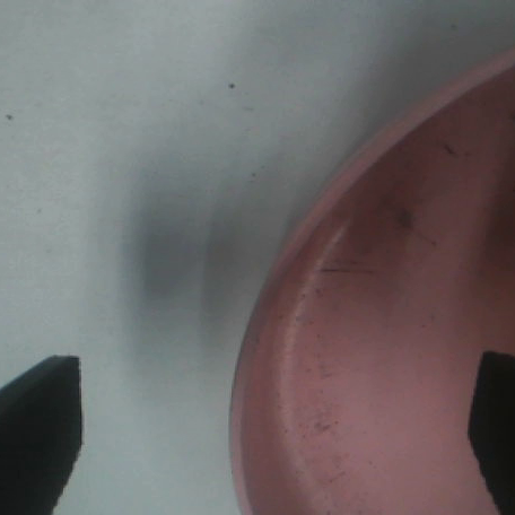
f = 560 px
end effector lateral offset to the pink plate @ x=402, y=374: right by 0.037 m
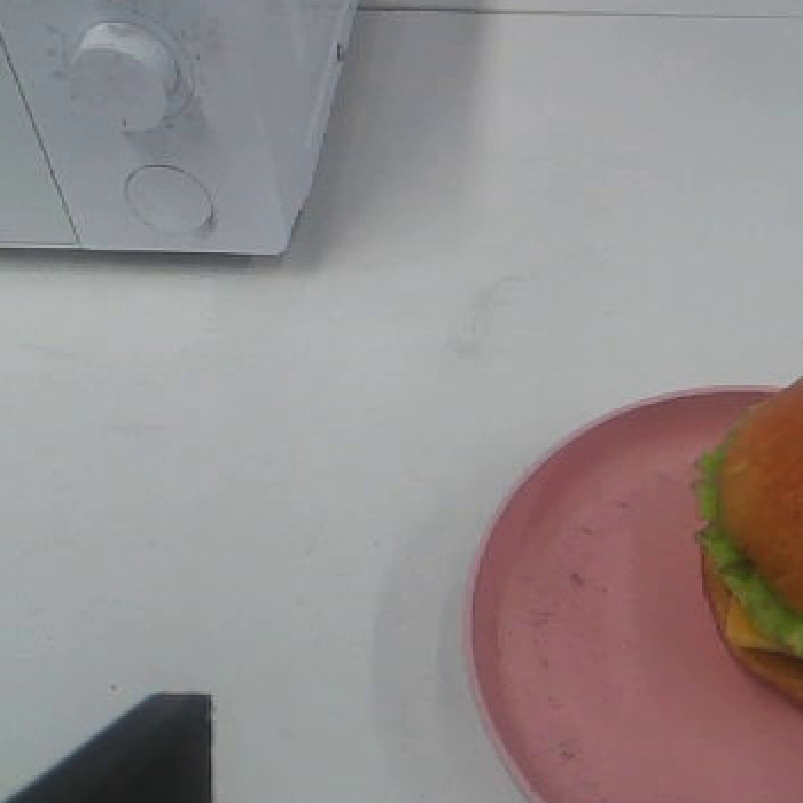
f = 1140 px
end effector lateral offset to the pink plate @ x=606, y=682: right by 0.025 m
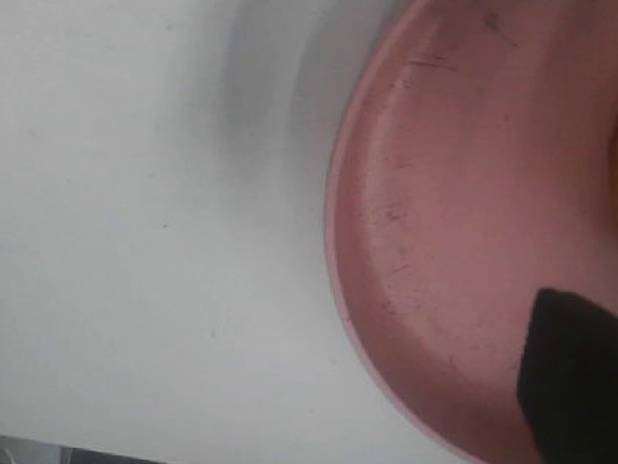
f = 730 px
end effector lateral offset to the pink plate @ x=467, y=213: right by 0.076 m
